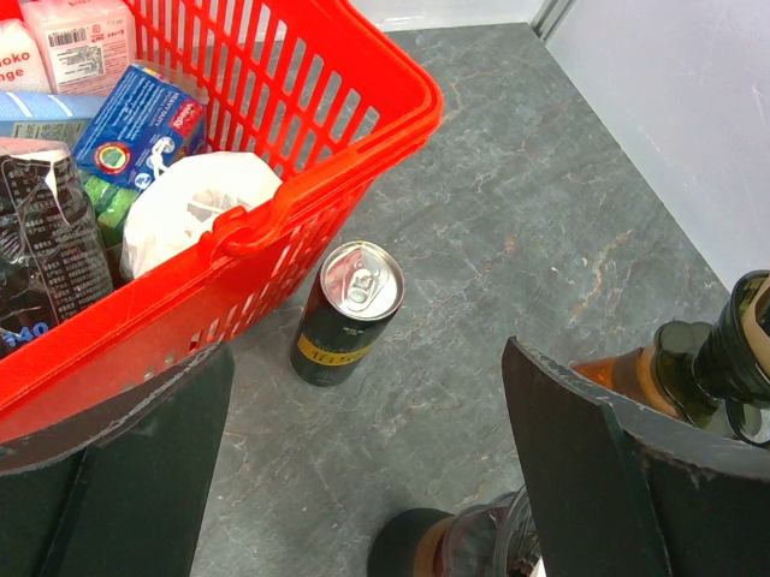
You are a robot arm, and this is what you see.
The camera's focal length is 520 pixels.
### What's the fingertip-to-target distance if the target is the red basket located at [338, 125], in centimeters? Tell me briefly.
It's 22.5 cm.

### Does the TCP fall short of the can located at [356, 293] after 8 cm along its heading? (Y/N)
Y

